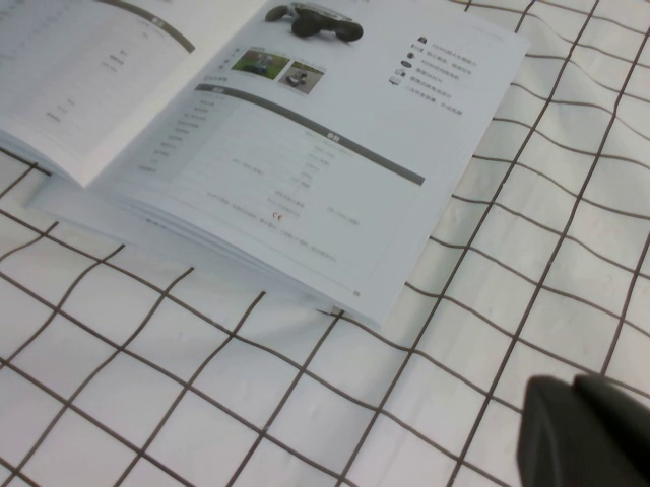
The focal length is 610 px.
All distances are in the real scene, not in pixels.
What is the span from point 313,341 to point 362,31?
0.847 ft

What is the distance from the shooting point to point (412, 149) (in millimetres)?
418

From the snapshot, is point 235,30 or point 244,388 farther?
point 235,30

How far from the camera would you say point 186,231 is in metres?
0.379

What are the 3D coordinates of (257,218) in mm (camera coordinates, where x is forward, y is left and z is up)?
(376, 40, 23)

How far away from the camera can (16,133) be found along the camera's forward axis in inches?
15.89

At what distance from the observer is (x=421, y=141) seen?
0.423 m

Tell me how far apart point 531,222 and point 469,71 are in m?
0.139

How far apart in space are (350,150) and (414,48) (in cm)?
12.0

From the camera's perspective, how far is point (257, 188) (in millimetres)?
387

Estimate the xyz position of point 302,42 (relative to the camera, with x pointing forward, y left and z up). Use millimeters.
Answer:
(467, 16, 162)

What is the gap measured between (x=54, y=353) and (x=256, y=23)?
29.1 centimetres

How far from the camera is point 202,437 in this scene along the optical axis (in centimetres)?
31.9

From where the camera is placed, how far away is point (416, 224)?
38.7 centimetres

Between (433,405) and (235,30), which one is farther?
(235,30)

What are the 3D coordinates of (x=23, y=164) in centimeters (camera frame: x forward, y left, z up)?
(41.3, 19.8, 6.1)

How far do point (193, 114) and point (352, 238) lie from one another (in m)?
0.147

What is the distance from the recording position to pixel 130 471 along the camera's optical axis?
310 mm

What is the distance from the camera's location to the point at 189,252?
1.241 ft

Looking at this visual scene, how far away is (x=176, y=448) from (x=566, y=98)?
355mm

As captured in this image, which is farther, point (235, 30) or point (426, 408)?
point (235, 30)
